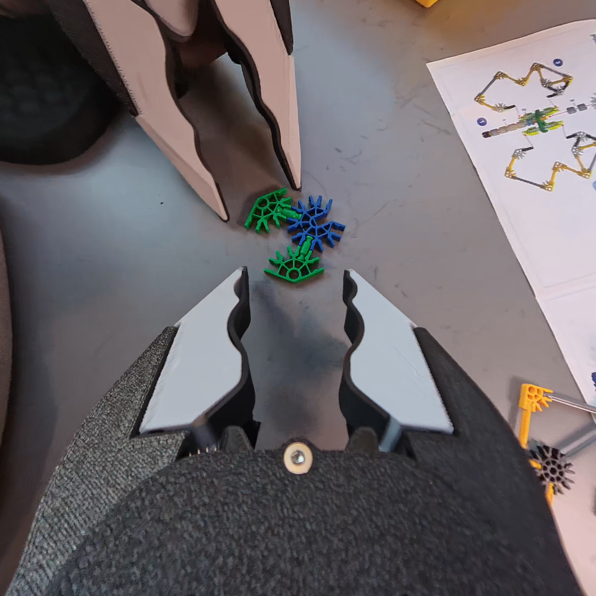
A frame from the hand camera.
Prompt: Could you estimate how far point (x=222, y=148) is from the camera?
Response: 179 millimeters

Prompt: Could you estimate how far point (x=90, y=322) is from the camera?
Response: 157 millimeters

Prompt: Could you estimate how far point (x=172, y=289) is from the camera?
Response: 161 millimeters

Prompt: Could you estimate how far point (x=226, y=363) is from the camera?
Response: 78 millimeters

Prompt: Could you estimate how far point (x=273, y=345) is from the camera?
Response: 154 millimeters

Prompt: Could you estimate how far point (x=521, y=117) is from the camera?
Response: 181 millimeters

